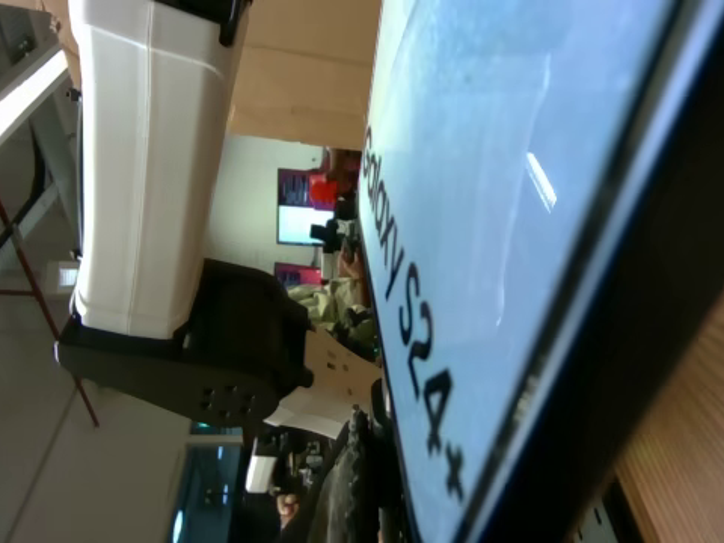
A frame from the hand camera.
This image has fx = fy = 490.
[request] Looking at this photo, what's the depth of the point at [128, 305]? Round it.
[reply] ~0.3 meters
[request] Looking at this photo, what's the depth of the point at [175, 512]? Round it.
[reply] ~4.0 meters
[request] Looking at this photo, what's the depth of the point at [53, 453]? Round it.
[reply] ~4.1 meters
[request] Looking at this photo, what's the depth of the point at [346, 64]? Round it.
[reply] ~0.8 meters
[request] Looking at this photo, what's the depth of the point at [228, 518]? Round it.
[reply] ~4.1 meters
